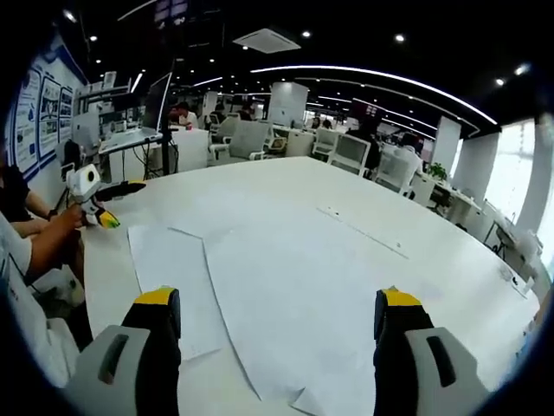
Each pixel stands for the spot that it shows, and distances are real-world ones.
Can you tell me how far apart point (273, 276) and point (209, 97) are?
5855 millimetres

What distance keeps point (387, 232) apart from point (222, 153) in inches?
84.46

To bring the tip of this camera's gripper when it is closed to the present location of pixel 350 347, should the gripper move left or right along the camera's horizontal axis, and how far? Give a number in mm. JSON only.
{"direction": "right", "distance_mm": 80}

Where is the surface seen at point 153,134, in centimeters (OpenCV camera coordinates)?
(-45.9, -28.1, 51.9)

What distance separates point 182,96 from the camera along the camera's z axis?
4.425m

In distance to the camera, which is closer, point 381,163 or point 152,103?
point 152,103

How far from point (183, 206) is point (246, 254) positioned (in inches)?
8.72

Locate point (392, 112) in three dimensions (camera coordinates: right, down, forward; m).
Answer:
(3.661, -3.125, 4.326)

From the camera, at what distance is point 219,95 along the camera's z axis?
455.3cm

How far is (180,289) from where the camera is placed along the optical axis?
214 mm

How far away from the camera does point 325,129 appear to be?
327.2 cm

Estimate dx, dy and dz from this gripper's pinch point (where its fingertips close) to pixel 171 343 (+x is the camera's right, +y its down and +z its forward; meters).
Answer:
(-0.065, 0.012, -0.066)

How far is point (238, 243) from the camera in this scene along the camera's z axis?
32.5 centimetres

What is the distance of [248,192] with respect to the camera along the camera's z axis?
525mm

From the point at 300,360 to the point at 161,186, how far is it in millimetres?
564

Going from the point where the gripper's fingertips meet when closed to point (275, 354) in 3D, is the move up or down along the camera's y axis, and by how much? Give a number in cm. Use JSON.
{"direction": "down", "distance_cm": 10.6}

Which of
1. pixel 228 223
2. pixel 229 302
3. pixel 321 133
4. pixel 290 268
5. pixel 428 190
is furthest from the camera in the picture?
pixel 321 133

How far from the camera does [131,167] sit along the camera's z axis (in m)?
1.282

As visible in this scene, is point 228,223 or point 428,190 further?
point 428,190

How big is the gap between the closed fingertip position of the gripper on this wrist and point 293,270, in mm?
166

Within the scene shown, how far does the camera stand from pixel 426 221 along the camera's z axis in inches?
22.64

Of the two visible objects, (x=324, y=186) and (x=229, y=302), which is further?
(x=324, y=186)

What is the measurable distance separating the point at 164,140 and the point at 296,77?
5.561 m

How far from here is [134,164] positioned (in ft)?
4.252

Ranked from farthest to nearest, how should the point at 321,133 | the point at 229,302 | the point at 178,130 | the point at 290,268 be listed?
the point at 321,133 > the point at 178,130 > the point at 290,268 > the point at 229,302

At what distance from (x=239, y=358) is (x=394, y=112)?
6595mm

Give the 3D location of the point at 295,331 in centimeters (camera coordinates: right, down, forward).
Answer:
(2.3, 15.0, 19.0)
